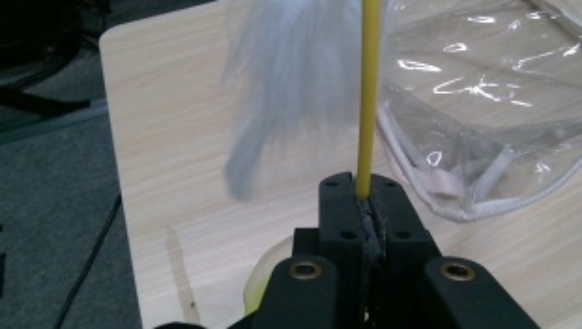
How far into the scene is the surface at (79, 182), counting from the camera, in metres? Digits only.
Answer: 1.168
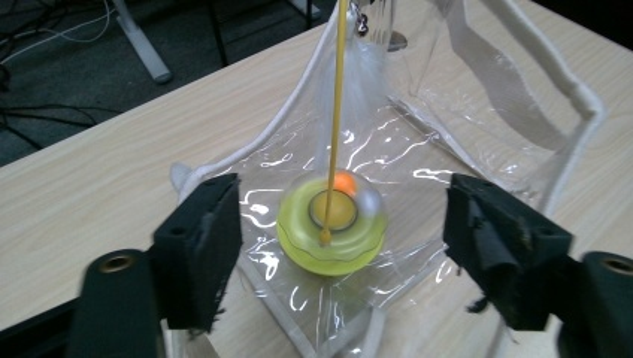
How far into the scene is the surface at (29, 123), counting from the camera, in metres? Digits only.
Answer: 1.212
